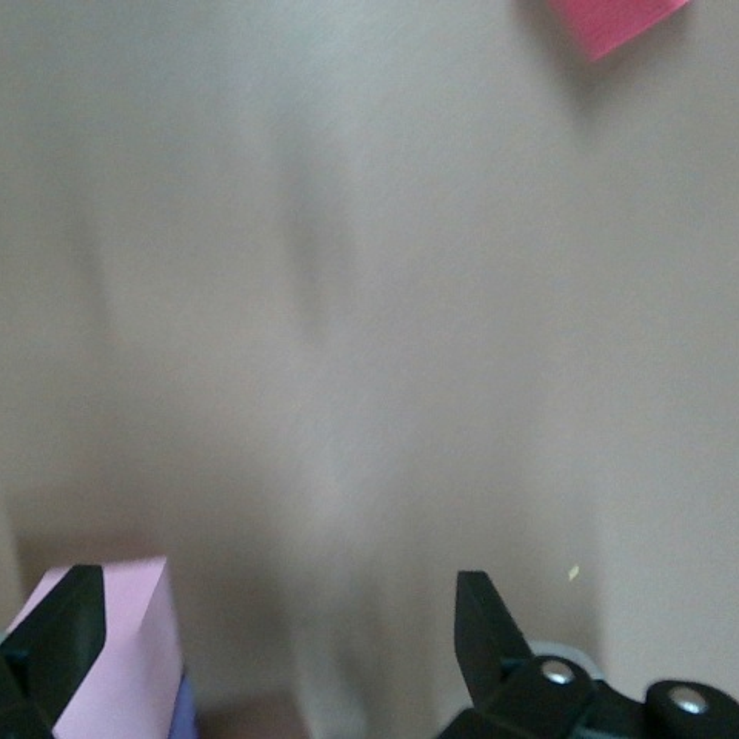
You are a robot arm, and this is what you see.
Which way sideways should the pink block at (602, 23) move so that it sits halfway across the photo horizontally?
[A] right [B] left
B

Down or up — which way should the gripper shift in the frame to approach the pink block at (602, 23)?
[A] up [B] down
A

